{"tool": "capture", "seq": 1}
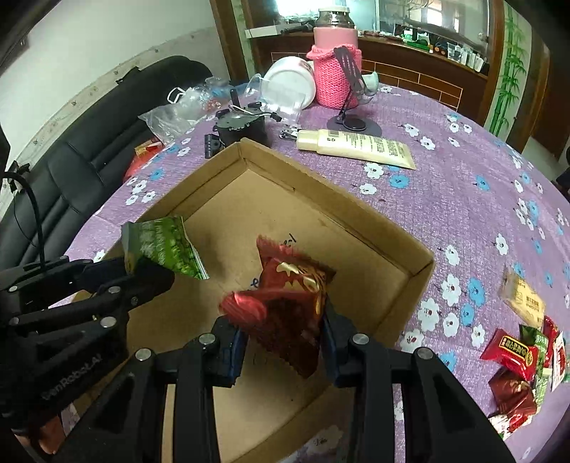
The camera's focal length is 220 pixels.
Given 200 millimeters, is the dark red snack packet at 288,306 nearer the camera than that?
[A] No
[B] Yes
B
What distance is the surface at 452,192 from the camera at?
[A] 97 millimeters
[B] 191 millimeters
B
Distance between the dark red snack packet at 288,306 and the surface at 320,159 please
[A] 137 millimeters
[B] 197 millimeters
B
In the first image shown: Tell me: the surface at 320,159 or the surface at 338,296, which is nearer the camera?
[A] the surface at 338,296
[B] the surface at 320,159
A
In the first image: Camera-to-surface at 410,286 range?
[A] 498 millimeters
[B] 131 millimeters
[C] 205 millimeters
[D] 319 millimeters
B
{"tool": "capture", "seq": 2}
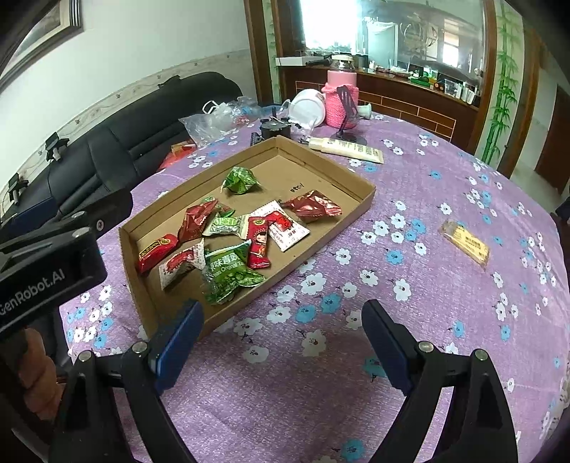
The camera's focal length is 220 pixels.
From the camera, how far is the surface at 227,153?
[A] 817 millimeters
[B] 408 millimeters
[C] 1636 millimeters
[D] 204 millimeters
B
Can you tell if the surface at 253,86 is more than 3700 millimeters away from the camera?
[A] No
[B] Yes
A
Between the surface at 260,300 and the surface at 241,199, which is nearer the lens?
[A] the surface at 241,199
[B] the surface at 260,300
B
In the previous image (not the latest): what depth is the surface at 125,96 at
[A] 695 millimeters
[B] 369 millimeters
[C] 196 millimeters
A
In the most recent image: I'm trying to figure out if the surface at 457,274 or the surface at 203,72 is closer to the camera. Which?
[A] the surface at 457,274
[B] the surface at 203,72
A
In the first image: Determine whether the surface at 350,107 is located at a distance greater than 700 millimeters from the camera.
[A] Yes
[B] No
B
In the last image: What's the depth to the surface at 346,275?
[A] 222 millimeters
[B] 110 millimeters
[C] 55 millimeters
A
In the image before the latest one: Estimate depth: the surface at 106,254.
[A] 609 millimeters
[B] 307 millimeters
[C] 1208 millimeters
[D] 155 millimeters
D
